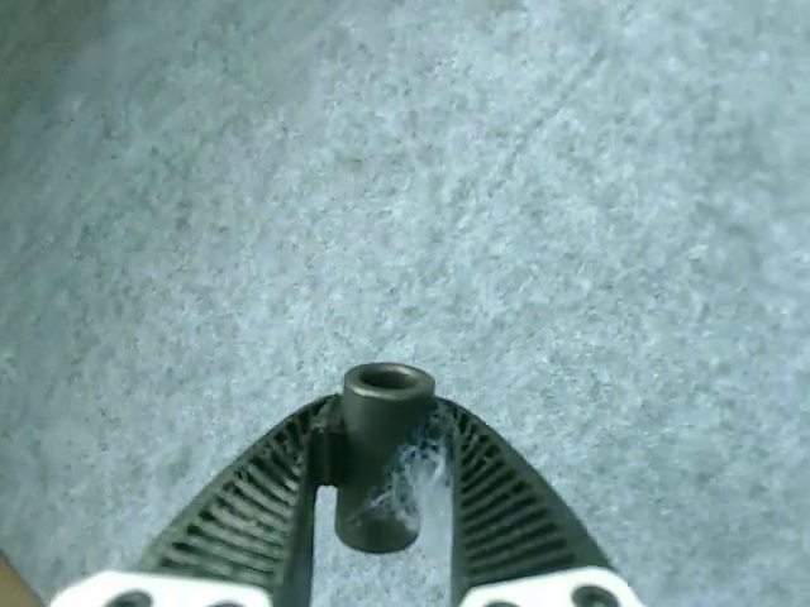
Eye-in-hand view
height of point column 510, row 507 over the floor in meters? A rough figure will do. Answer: 0.08 metres
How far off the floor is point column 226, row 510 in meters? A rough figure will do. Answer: 0.09 metres
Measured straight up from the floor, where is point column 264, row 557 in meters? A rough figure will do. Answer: 0.10 metres
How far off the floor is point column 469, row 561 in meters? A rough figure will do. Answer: 0.09 metres
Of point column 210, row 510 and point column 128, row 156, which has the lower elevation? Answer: point column 128, row 156
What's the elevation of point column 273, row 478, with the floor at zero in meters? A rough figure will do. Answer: 0.09 metres
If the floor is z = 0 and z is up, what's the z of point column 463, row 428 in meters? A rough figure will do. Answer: 0.06 metres
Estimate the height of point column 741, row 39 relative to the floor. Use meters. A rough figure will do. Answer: 0.00 metres
